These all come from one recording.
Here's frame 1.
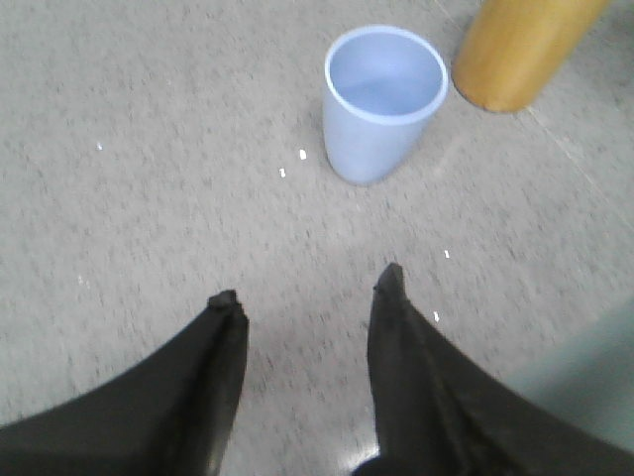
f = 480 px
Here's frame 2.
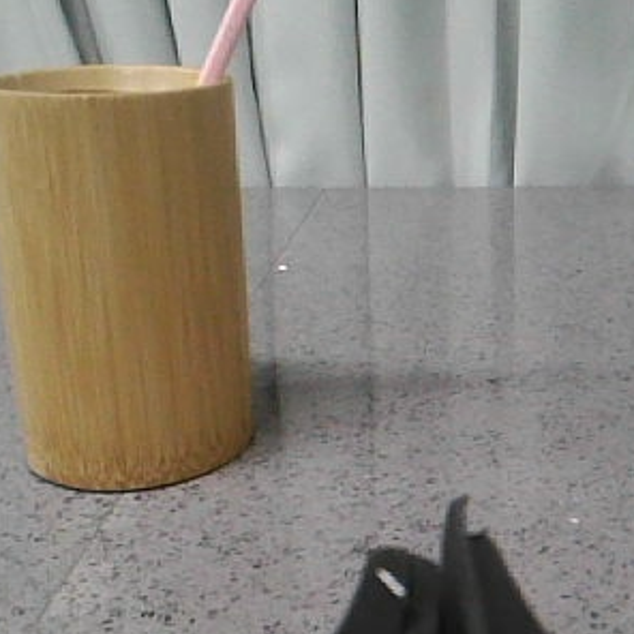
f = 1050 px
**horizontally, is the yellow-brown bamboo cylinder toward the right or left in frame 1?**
right

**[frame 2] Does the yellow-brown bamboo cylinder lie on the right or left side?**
left

